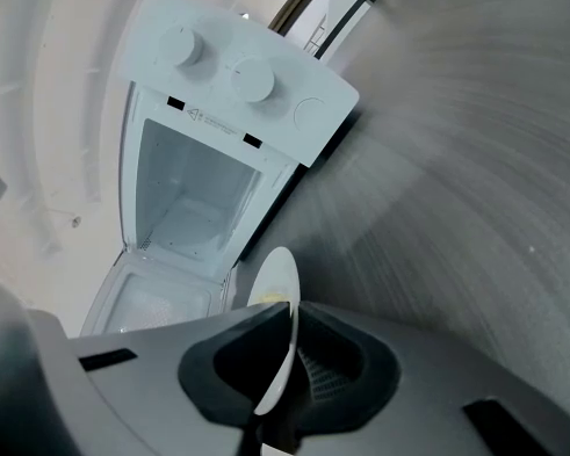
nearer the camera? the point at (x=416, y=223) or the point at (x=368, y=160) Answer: point at (x=416, y=223)
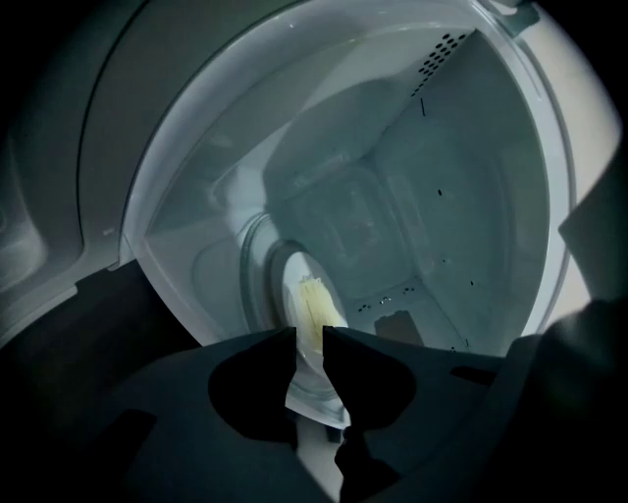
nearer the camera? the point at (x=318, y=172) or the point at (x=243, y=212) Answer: point at (x=243, y=212)
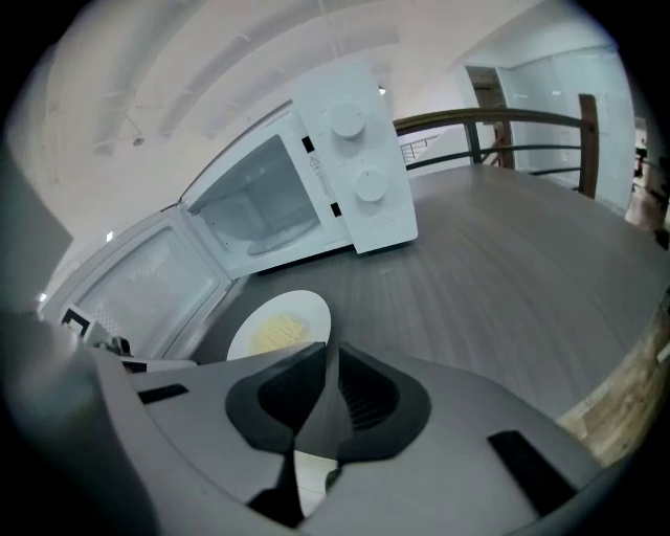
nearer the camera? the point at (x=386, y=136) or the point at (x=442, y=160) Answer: point at (x=386, y=136)
